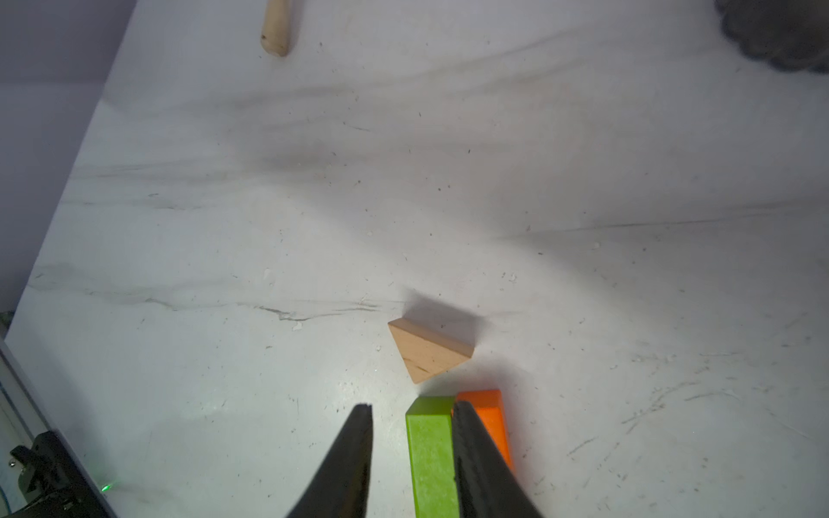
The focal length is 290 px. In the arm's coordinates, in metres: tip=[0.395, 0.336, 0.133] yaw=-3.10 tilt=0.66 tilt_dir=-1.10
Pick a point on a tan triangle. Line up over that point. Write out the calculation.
Tan triangle: at (433, 353)
Where the gripper would land: (454, 360)
Gap right in the image ≈ -0.014 m
Gap up in the image ≈ 0.003 m
Image right, in the arm's axes = (cos(yaw), sin(yaw)) = (cos(-3.10), sin(-3.10)) = (-0.999, -0.042)
Image up, in the arm's axes = (-sin(yaw), cos(yaw)) = (0.042, -0.999)
Move = gap right × image right + gap up × image up = -0.014 × (-0.999, -0.042) + 0.003 × (0.042, -0.999) = (0.014, -0.002) m
Target = tip + move = (0.395, 0.336) + (0.014, -0.002) = (0.409, 0.334) m
Distance to move = √(0.014² + (-0.002)²) = 0.014 m
Already lined up (within 0.02 m)? 0.014 < 0.02, so yes
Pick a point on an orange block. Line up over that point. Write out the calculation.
Orange block: at (488, 402)
Where the gripper would land: (454, 360)
Gap right in the image ≈ 0.018 m
Gap up in the image ≈ -0.024 m
Image right, in the arm's axes = (cos(yaw), sin(yaw)) = (cos(-3.10), sin(-3.10)) = (-0.999, -0.042)
Image up, in the arm's axes = (-sin(yaw), cos(yaw)) = (0.042, -0.999)
Move = gap right × image right + gap up × image up = 0.018 × (-0.999, -0.042) + (-0.024) × (0.042, -0.999) = (-0.019, 0.023) m
Target = tip + move = (0.395, 0.336) + (-0.019, 0.023) = (0.376, 0.359) m
Distance to move = √((-0.019)² + 0.023²) = 0.030 m
Already lined up (within 0.02 m)? 0.030 ≥ 0.02, so no
